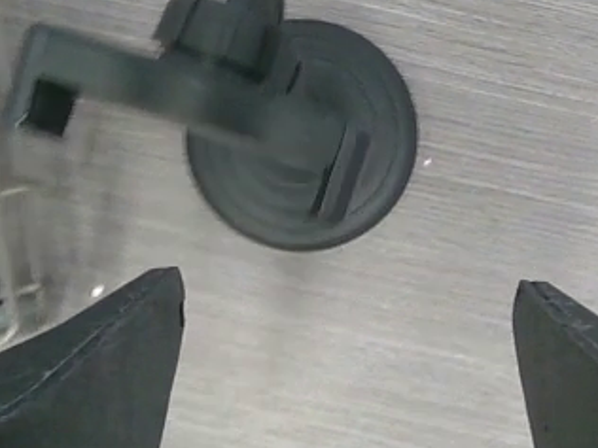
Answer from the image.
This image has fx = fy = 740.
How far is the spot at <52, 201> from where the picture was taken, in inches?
Around 14.7 inches

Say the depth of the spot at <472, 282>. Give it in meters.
Around 0.358 meters

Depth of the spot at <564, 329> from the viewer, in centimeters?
Around 11.1 centimeters

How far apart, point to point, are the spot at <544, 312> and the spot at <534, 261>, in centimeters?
Around 24.4 centimeters

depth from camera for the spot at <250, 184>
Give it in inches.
Around 13.8 inches

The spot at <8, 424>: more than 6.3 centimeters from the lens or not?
Yes

